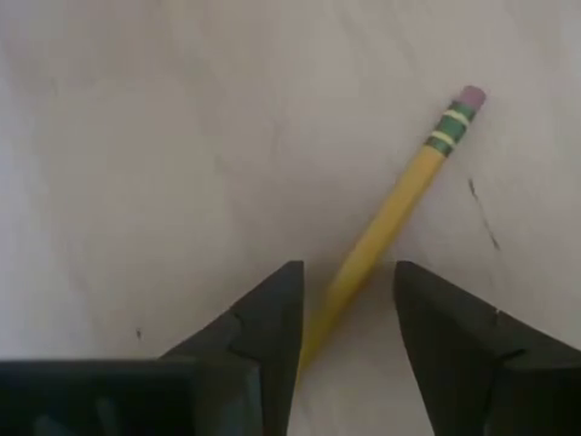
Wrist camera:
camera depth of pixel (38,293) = 0.101 m
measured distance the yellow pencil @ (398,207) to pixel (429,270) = 0.017 m
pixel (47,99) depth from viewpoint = 0.100 m
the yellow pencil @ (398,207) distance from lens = 0.093 m
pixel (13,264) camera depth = 0.101 m
